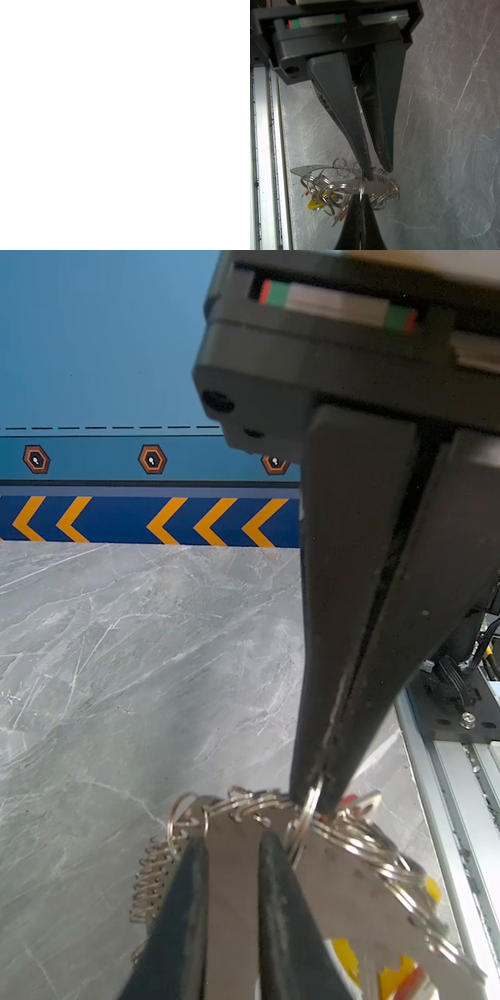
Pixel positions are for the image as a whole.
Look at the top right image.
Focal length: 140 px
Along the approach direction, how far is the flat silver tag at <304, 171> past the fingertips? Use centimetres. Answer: 12.5 centimetres
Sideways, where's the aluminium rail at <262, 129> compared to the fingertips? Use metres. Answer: left 0.175 metres
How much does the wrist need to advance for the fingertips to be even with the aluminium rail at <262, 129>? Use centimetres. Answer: 16.2 centimetres
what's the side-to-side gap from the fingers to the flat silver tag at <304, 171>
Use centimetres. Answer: left 9.8 centimetres
